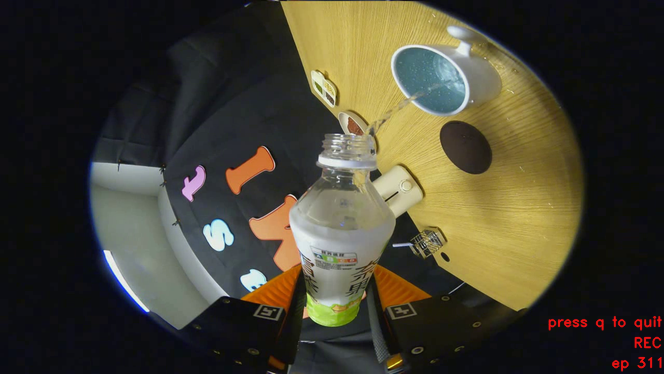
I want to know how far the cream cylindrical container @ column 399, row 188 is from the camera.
38.2 cm
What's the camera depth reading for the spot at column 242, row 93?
72.9 cm
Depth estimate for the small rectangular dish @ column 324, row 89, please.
45.8 cm
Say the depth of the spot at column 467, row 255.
31.9 cm
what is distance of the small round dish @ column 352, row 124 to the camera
47.1 cm
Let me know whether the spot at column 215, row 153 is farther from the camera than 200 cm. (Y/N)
N
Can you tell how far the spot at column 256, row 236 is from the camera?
74.0 cm
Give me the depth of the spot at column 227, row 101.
71.6 cm
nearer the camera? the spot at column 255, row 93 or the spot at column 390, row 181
The spot at column 390, row 181
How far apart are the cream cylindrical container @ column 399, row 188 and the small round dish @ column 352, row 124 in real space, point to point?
26.1 cm
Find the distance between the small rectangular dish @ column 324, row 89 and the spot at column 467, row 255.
70.7 cm
